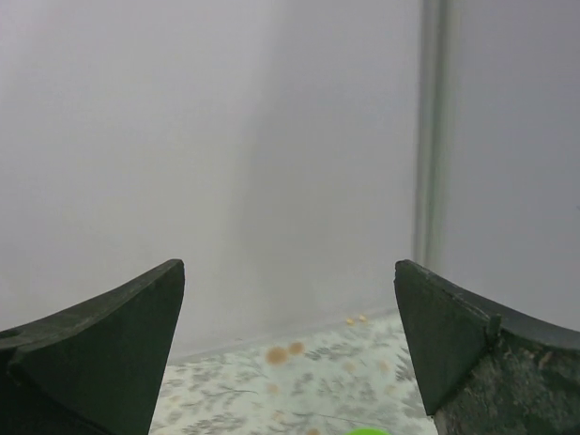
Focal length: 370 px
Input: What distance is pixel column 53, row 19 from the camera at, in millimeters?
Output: About 409 millimeters from the camera.
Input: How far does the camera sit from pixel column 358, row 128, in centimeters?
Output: That's 52.9 centimeters.
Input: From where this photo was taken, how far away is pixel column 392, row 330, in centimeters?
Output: About 69.1 centimeters.
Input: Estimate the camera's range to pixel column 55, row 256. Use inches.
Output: About 22.3 inches.
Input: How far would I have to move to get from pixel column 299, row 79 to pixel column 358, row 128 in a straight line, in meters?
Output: I get 0.111 meters.
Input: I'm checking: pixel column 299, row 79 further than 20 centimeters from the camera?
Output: Yes
